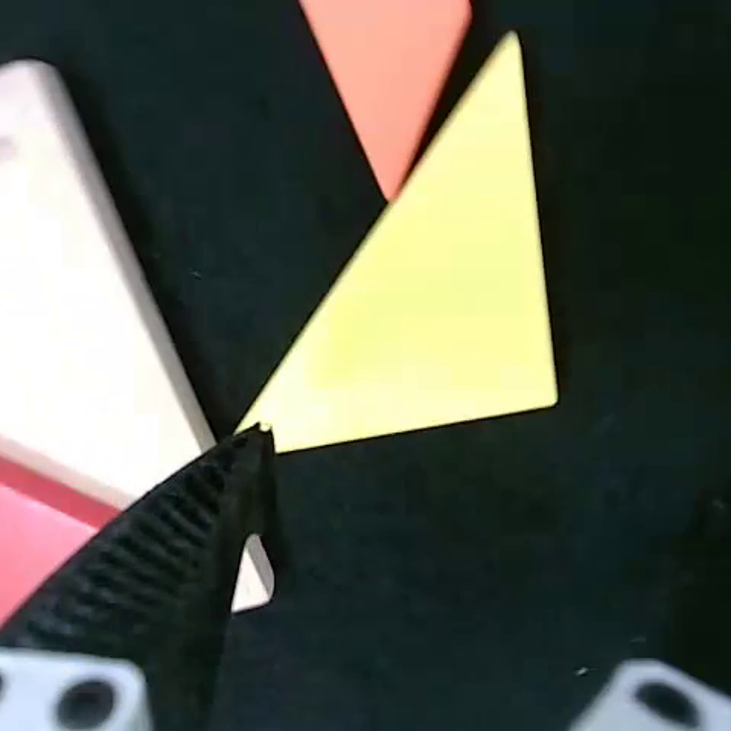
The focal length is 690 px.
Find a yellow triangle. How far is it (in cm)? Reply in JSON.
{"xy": [443, 303], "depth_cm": 13.5}
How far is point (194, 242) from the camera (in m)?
0.141
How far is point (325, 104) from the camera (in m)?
0.131
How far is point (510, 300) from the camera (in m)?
0.134
